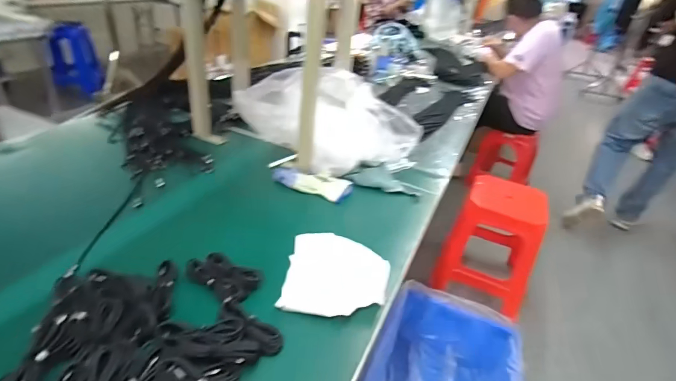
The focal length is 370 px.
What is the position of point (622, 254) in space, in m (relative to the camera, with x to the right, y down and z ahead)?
(1.649, 0.372, 2.136)

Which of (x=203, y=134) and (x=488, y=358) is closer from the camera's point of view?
(x=203, y=134)

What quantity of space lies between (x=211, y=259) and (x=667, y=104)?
2184 mm

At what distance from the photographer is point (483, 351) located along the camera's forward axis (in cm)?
133.0

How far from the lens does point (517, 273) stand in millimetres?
1508

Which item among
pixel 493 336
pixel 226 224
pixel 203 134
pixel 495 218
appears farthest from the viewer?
pixel 495 218

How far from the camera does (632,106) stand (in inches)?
73.72

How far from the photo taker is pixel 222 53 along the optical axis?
1056 mm

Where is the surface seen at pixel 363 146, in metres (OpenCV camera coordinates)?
(0.062, -0.111, 0.919)

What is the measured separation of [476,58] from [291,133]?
1871 mm

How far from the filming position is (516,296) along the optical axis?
5.048ft

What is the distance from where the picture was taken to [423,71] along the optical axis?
188.4cm

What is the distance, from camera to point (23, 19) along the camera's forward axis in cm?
193.7

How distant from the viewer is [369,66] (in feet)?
6.062

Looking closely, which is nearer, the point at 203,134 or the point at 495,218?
the point at 203,134

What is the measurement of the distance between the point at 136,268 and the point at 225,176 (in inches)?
12.59

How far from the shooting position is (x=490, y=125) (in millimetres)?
2194

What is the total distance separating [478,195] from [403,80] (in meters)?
0.626

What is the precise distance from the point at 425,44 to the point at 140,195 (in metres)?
2.296

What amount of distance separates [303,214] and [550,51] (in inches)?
74.61

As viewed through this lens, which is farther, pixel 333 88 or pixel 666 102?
pixel 666 102

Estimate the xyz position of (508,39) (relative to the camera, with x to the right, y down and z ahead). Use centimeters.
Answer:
(100.7, -89.0, 217.0)

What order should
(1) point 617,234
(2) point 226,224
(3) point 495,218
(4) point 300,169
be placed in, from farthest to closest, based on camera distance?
(1) point 617,234, (3) point 495,218, (4) point 300,169, (2) point 226,224
